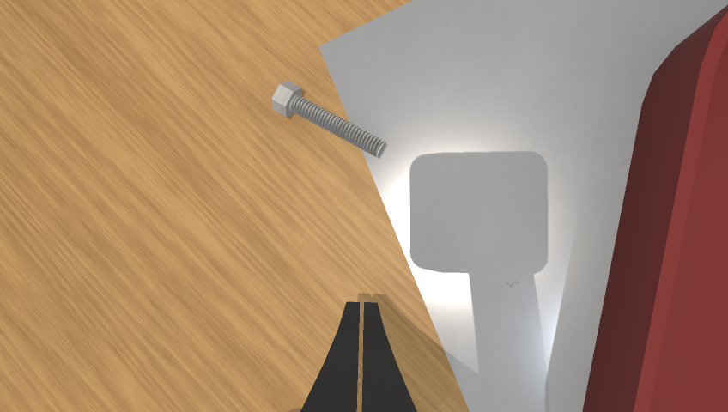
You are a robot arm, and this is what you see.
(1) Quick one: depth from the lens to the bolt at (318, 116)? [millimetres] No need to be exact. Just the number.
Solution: 158
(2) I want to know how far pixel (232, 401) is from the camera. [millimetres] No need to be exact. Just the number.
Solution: 168
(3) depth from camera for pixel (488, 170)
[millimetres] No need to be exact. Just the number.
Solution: 155
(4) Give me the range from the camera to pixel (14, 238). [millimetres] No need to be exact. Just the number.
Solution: 186
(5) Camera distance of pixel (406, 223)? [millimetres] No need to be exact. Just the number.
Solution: 159
